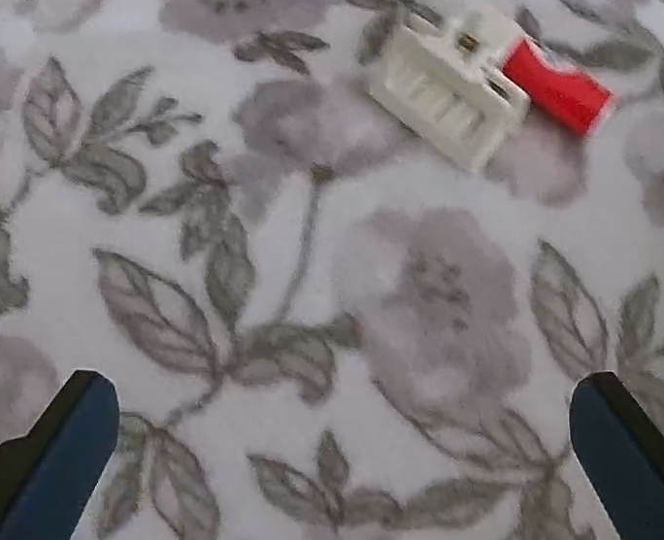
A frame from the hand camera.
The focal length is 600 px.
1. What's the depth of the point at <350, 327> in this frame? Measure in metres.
Looks like 0.20 m.
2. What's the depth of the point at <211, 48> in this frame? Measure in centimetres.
It's about 23 cm away.
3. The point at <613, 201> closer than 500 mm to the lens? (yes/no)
yes
